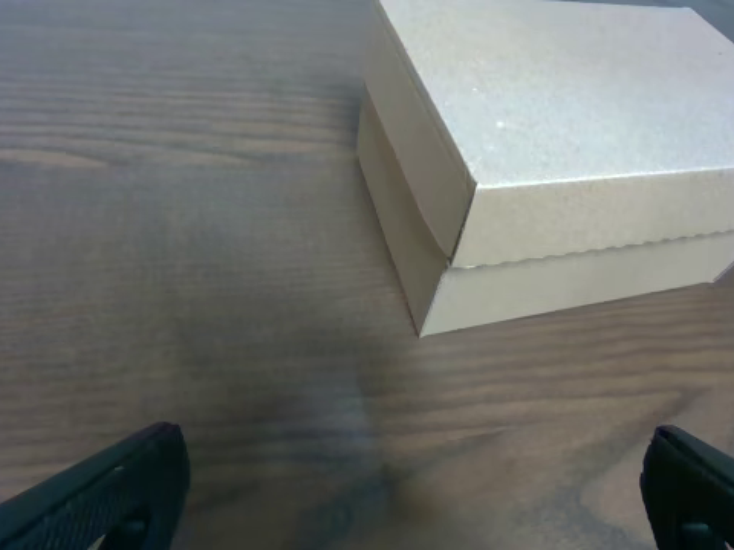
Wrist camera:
Q1. From the camera's point of view, is the spot at pixel (355, 237) or the spot at pixel (83, 306) farther away?
A1. the spot at pixel (355, 237)

Q2. Could you estimate how far the spot at pixel (144, 245) is from the camera? No need to be exact.
A2. 0.26 m

Q3. In this picture, how far from the camera is the spot at pixel (695, 271)? No need to be exact.
A3. 0.26 m

Q4. Is the spot at pixel (22, 84) or is the spot at pixel (422, 229) the farther one from the camera?
A4. the spot at pixel (22, 84)

Q5. What depth would a depth sensor at the camera report for the spot at pixel (517, 428)? No need to be exact.
A5. 0.22 m

Q6. The spot at pixel (144, 245) to the spot at pixel (355, 237), how far? No need to be exact.
A6. 0.11 m

Q7. I want to know how far the spot at pixel (83, 306) is from the spot at pixel (422, 229). No need to be exact.
A7. 0.16 m

Q8. what is distance between the spot at pixel (695, 271) and the spot at pixel (22, 84)
No need to be exact.
A8. 0.41 m

